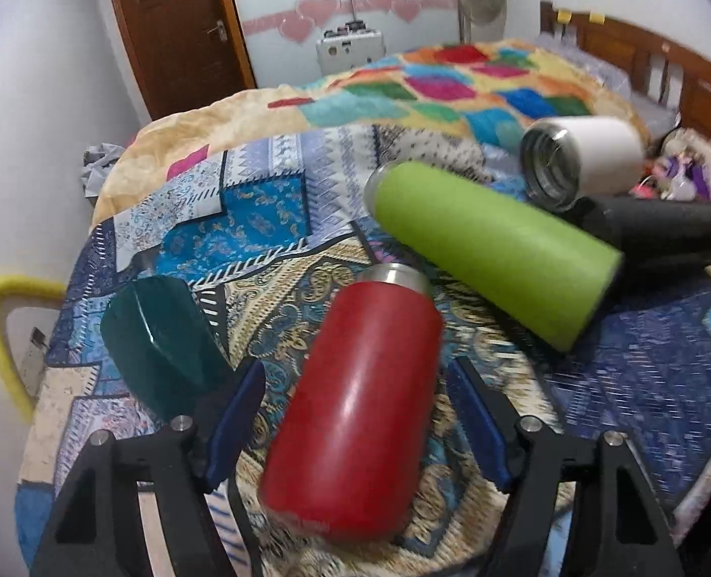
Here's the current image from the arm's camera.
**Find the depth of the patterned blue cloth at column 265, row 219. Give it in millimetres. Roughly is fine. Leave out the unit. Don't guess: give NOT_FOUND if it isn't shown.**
393

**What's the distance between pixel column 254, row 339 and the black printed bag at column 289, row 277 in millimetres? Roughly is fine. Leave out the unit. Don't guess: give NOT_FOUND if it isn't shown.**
NOT_FOUND

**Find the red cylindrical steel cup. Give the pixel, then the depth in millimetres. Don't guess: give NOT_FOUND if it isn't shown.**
column 355, row 404, 103 millimetres

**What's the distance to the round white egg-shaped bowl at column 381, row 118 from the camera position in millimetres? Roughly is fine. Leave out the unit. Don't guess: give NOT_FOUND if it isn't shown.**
NOT_FOUND

